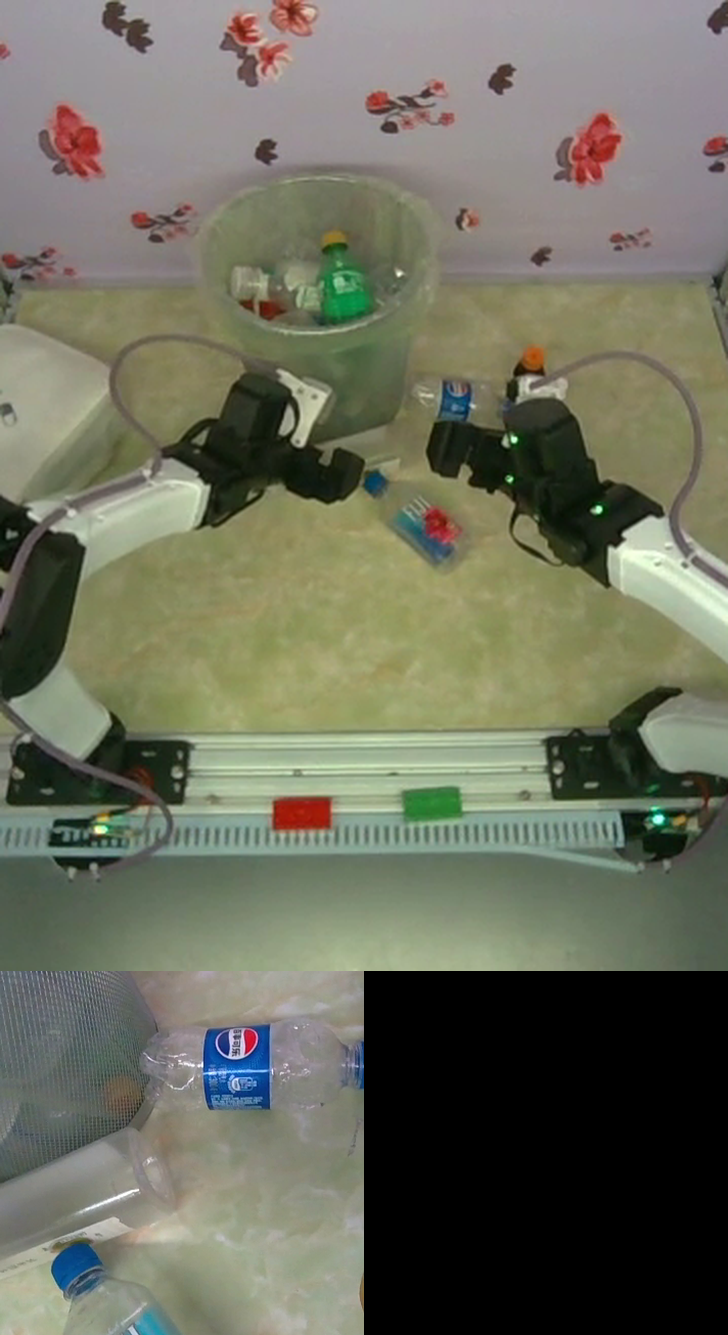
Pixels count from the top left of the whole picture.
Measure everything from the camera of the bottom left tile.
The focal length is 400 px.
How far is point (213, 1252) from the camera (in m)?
0.259
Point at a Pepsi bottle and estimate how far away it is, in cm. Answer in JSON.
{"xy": [264, 1064], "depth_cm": 24.2}
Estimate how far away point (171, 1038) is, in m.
0.268
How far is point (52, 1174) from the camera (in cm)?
26.8
